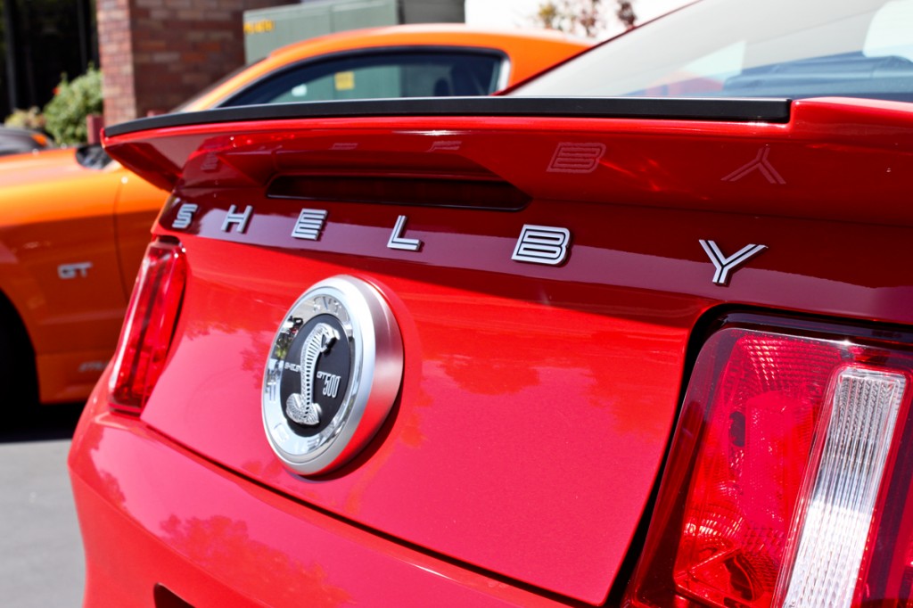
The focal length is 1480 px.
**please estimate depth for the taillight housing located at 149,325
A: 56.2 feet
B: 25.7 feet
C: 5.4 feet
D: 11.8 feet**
C

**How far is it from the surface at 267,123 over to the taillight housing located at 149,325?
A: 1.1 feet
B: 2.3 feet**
A

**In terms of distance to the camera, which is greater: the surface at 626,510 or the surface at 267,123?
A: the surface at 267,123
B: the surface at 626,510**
A

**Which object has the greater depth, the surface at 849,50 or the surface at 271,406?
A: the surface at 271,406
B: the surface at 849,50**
B

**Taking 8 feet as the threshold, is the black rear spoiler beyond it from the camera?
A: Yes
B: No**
B

